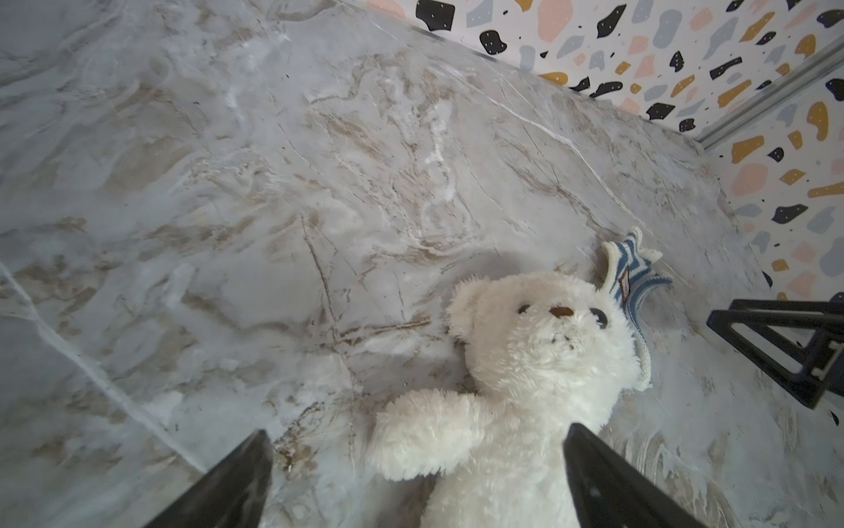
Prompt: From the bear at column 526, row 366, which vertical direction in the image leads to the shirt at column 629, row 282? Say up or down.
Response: Up.

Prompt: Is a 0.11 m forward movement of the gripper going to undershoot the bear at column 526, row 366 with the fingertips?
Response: No.

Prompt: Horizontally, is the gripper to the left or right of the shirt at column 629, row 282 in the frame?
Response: Left.

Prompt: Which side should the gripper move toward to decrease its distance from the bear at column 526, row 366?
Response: Right.

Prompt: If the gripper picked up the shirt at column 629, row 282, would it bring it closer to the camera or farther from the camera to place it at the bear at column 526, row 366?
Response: Closer.

